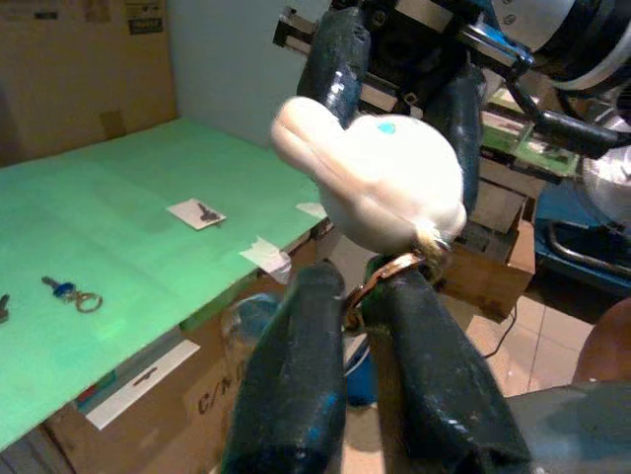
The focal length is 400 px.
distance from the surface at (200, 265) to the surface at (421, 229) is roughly 441mm
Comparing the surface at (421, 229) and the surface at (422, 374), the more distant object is the surface at (421, 229).
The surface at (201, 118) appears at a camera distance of 854mm.
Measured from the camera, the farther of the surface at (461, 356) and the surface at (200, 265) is the surface at (200, 265).
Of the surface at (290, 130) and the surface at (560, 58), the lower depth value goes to the surface at (290, 130).
